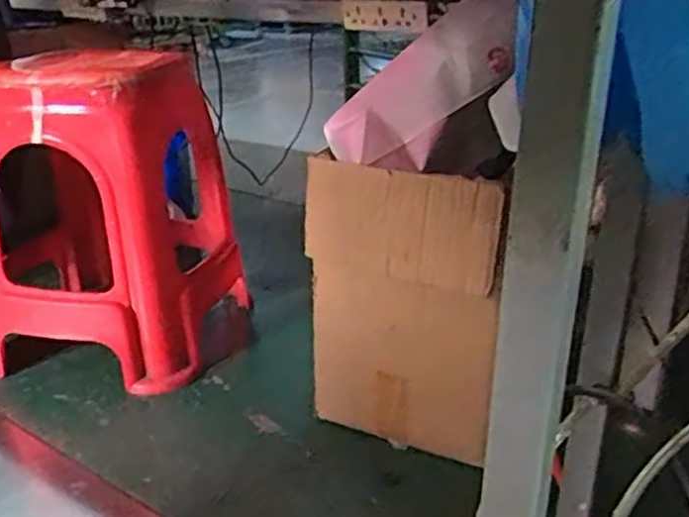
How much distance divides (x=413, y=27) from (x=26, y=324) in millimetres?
796

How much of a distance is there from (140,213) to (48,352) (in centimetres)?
29.8

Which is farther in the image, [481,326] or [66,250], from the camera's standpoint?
[66,250]

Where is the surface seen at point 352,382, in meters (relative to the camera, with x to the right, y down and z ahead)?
(0.011, 0.168, 0.960)

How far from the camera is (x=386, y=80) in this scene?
2.912ft

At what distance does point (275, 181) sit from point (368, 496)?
147.0cm

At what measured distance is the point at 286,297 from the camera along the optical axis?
2.16m

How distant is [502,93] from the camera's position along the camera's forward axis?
2.188ft

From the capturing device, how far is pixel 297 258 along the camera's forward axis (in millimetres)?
2179

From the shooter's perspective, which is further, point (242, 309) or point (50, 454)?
point (242, 309)

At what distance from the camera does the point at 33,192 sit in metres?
1.27

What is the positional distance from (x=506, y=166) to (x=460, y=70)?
133mm

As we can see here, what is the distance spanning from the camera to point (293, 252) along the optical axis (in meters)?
2.17

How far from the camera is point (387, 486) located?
0.90 meters

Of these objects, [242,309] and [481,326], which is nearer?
[481,326]

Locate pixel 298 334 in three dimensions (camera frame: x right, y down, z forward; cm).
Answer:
(-13.6, 22.4, 210.2)

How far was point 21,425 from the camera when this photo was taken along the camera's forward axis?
102.5 centimetres

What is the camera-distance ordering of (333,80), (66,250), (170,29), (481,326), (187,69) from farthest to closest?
(333,80)
(170,29)
(66,250)
(187,69)
(481,326)

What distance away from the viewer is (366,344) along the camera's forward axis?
92.1 cm

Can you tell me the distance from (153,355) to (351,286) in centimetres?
39.2

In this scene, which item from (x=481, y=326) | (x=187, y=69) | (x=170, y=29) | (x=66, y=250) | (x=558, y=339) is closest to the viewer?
(x=558, y=339)

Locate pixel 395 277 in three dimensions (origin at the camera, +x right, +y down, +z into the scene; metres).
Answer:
(0.060, 0.023, 0.838)

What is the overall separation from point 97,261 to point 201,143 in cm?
35.5
